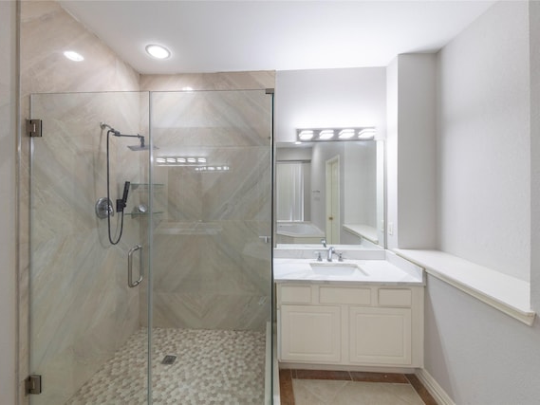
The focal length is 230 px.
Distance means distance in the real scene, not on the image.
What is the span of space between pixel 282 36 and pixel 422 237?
194cm

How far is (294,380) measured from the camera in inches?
67.5

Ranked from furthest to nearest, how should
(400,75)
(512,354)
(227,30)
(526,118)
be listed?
(400,75), (227,30), (526,118), (512,354)

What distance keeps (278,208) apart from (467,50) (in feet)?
5.87

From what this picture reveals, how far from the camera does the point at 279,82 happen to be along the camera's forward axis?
7.22 feet

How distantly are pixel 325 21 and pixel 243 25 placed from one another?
1.81 ft

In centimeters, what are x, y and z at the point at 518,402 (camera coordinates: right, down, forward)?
(108, 88, 108)

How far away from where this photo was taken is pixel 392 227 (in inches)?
84.0

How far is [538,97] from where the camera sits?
1.00m

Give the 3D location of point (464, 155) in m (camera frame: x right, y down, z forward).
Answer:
(1.37, -0.33, 1.73)

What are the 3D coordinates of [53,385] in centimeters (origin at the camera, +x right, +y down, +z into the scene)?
(-132, 111, 136)

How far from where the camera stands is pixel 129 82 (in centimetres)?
202

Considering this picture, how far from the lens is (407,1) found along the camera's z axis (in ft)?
4.80

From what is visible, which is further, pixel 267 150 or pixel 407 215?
pixel 407 215

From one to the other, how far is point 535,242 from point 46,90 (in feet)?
8.43

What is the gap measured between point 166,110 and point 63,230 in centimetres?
104

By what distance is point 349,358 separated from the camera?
5.66 feet

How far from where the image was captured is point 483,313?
1.26m

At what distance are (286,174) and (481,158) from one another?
54.8 inches

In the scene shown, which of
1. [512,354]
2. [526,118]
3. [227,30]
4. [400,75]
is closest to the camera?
[512,354]

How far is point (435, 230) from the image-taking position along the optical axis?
2.03 metres

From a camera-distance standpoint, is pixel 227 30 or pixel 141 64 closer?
pixel 227 30

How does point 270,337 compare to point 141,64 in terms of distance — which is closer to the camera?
point 270,337
